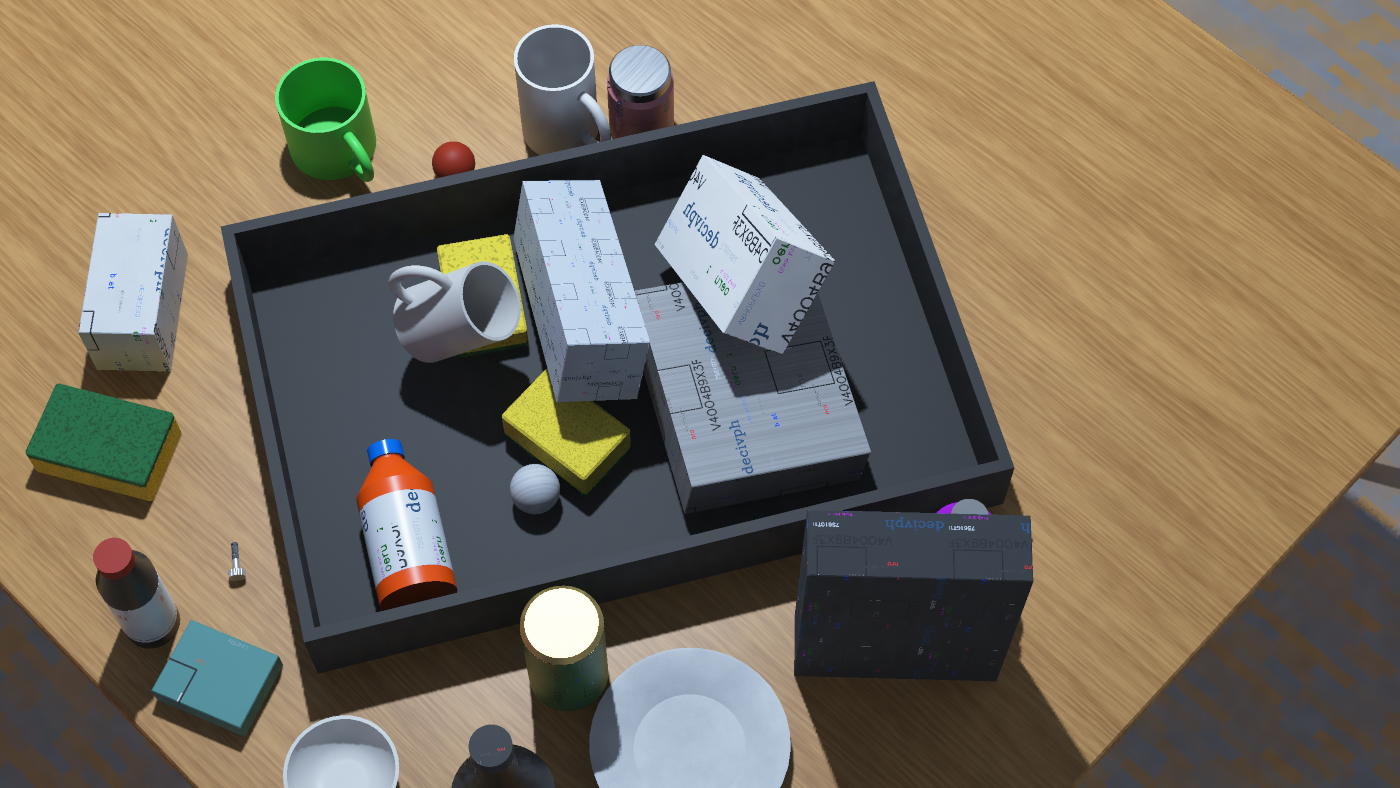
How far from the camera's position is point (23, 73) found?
2.141m

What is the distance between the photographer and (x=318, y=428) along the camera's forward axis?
1.973 meters

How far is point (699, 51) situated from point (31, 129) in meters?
0.632

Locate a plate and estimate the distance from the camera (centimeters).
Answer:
(689, 725), 185.3 centimeters

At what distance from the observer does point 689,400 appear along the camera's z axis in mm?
1910

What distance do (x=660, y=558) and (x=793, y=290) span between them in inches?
9.76

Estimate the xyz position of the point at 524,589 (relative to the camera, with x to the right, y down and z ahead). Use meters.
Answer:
(-0.143, 0.159, 1.832)

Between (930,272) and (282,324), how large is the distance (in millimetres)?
578

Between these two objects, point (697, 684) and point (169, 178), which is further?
point (169, 178)

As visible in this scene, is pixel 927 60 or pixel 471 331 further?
pixel 927 60

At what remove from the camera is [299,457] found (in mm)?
1960

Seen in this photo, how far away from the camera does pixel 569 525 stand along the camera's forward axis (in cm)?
193.3

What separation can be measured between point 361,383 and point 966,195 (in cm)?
58.0

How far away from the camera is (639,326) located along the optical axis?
74.20 inches

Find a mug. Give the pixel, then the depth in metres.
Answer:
(561,107), 2.024 metres

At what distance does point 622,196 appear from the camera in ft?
6.824

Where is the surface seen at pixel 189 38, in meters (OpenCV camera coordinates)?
(-0.489, -0.340, 2.160)

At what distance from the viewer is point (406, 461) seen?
77.13 inches

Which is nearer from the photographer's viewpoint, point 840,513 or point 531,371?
point 840,513
